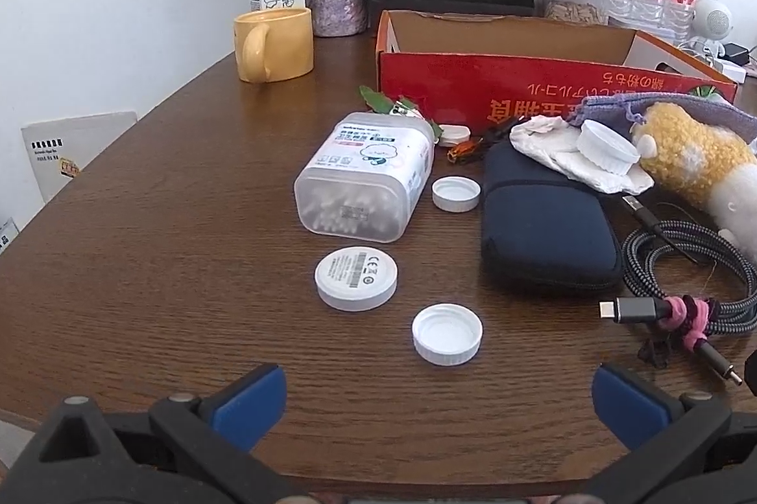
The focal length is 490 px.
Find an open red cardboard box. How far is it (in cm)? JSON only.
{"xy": [547, 89], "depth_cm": 36.6}
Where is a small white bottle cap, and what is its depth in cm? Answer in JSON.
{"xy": [447, 335], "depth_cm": 20.4}
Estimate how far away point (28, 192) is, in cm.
99.5
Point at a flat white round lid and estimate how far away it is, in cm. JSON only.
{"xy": [356, 270], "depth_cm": 23.5}
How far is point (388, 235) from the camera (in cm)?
26.5
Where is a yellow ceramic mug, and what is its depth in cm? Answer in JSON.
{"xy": [275, 45], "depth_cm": 48.6}
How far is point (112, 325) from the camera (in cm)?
20.5
